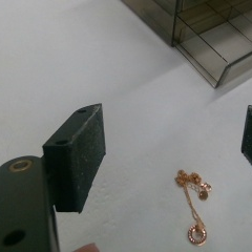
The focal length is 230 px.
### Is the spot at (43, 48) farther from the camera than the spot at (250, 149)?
yes

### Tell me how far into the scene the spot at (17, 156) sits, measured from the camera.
0.185m

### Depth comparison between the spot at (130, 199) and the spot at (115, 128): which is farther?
the spot at (115, 128)

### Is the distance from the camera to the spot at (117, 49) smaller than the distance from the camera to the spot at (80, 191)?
no

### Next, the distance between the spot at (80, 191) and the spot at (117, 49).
0.185m

